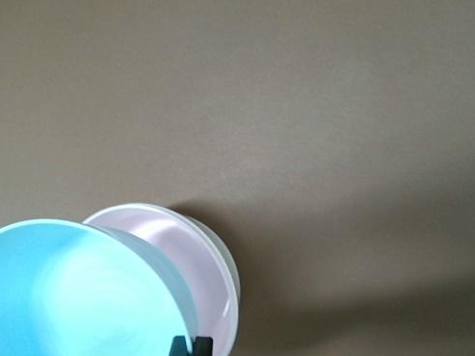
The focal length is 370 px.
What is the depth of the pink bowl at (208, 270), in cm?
23.2
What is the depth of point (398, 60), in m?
0.206
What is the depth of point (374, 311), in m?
0.225
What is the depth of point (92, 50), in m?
0.269
